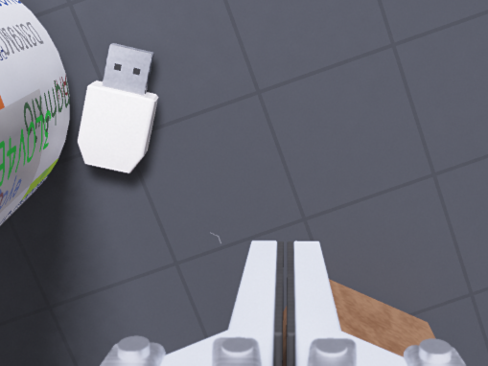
Operator: how far do I still have to push forward to be even with the USB stick
Options: 5.6 centimetres | 8.1 centimetres | 3.9 centimetres | 2.7 centimetres
Robot: 5.6 centimetres
Operator: how far do I still have to push forward to be even with the spot at pixel (68, 39)
Options: 9.2 centimetres | 6.5 centimetres
Robot: 6.5 centimetres
Operator: how far left or right do the fingers have to go to be in line with the USB stick
Options: left 4.6 centimetres | right 4.6 centimetres
Robot: left 4.6 centimetres
